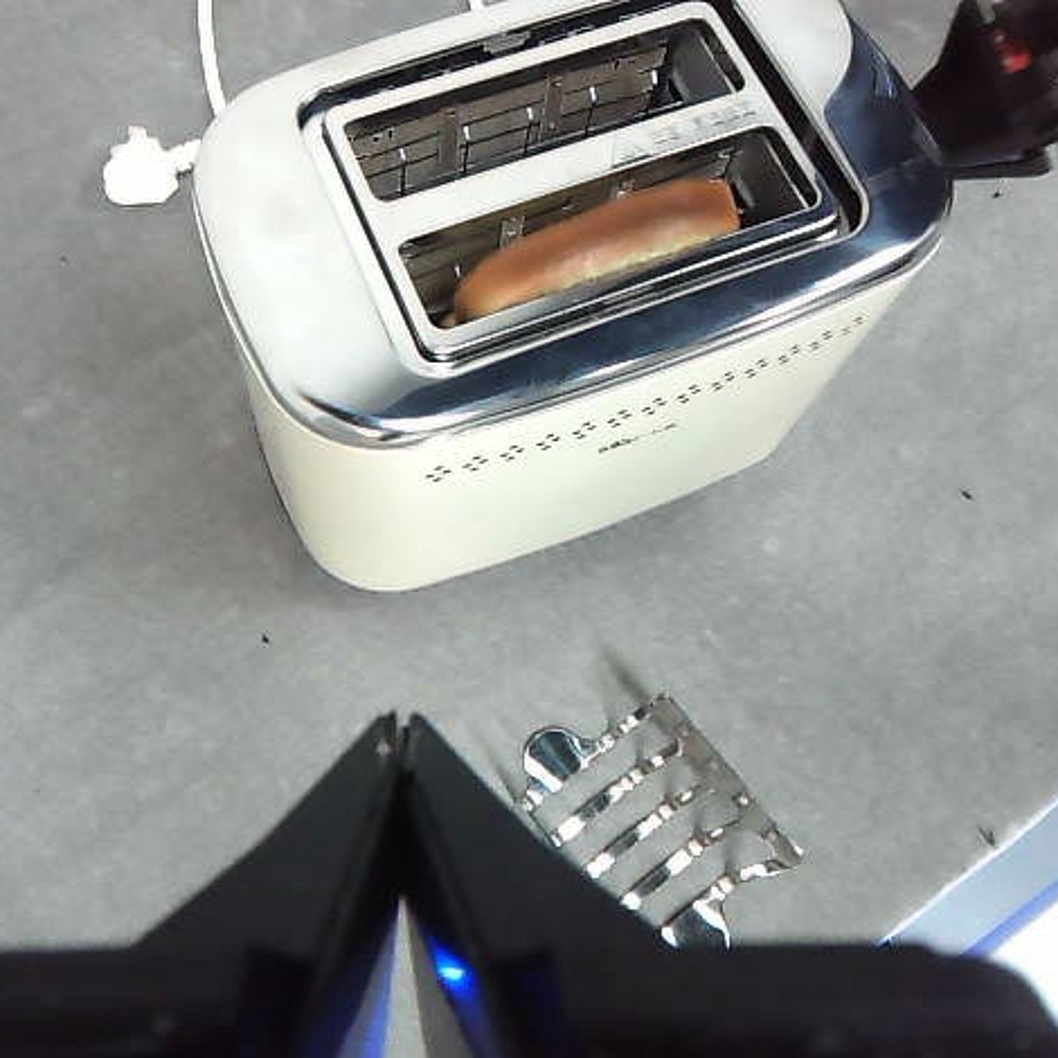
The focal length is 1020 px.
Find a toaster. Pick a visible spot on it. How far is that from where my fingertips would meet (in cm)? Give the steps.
Where the fingertips would meet: at (407, 787), depth ≈ 12.3 cm
Toaster: at (440, 449), depth ≈ 32.7 cm
Forward = object depth - fingertip depth = 32.7 - 12.3 = 20.4 cm
Right of the fingertips ≈ 1.2 cm
Down from the fingertips ≈ -5.9 cm
Total distance = √(forward² + right² + down²) = √(20.4² + 1.2² + (-5.9)²) = 21.3 cm
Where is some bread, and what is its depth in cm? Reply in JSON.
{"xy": [656, 223], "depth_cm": 34.2}
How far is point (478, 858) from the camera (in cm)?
9.2
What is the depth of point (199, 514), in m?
0.503
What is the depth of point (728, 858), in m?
0.447
